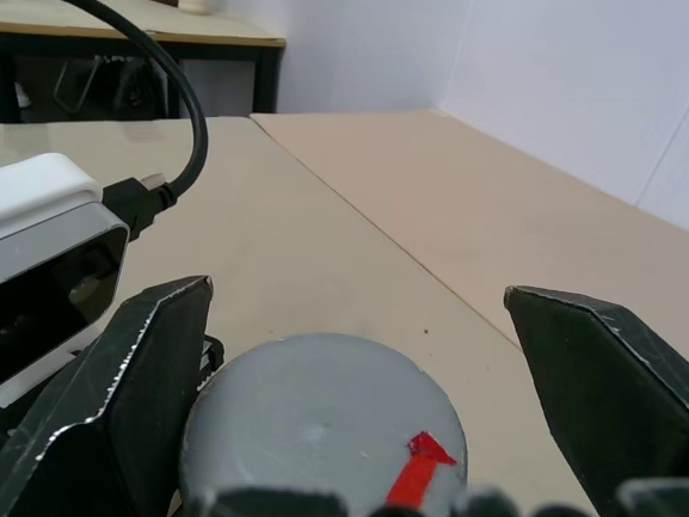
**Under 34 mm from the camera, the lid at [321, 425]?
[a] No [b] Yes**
a

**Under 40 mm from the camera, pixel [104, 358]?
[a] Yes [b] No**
b

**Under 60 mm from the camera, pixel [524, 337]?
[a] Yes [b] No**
b

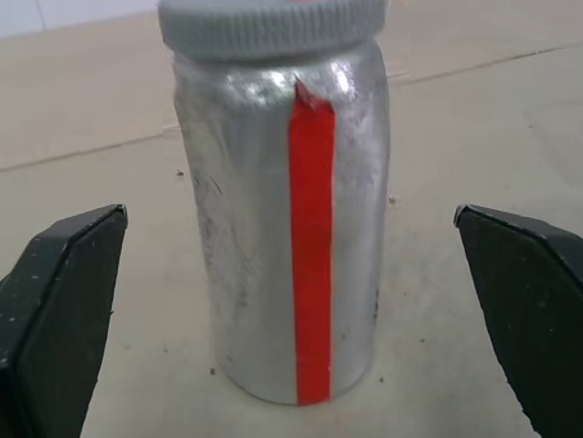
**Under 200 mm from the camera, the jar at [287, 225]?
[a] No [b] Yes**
b

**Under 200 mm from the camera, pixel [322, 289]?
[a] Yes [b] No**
a

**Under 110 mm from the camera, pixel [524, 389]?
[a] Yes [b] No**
a

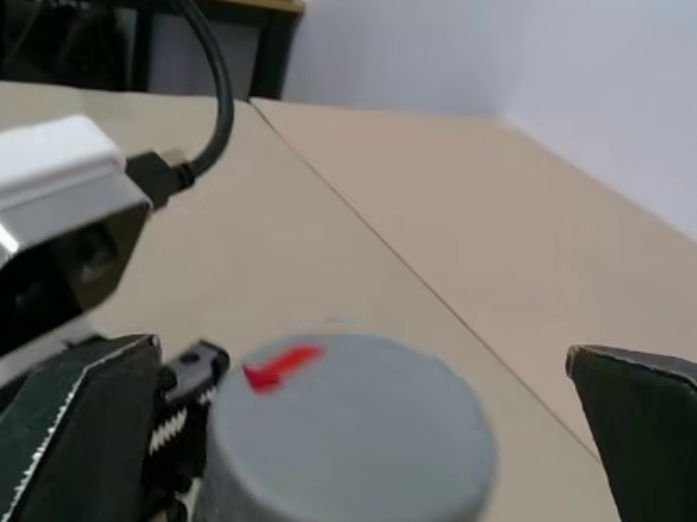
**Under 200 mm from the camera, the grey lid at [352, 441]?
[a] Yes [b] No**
a

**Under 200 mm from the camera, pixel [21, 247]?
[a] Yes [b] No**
a

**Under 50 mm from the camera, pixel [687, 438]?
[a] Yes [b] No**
b

